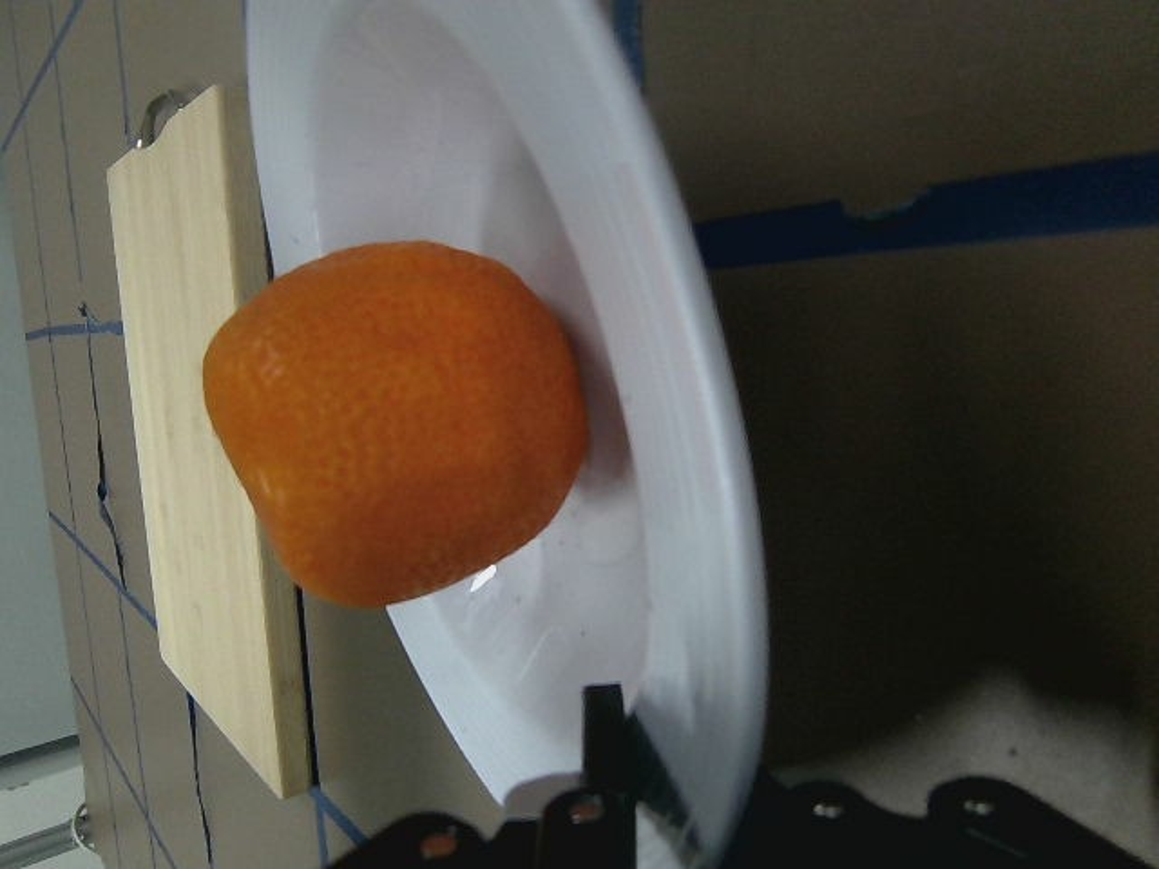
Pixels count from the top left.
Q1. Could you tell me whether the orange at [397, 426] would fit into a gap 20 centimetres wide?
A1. Yes

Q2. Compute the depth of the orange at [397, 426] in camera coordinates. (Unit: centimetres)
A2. 15.2 centimetres

